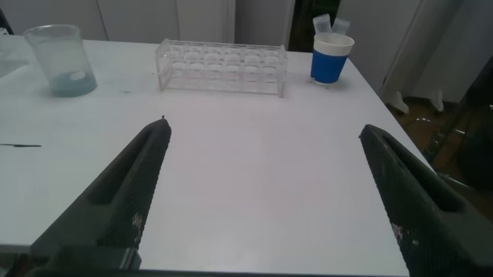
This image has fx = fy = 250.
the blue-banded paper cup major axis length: 0.10 m
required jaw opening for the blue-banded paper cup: 0.06 m
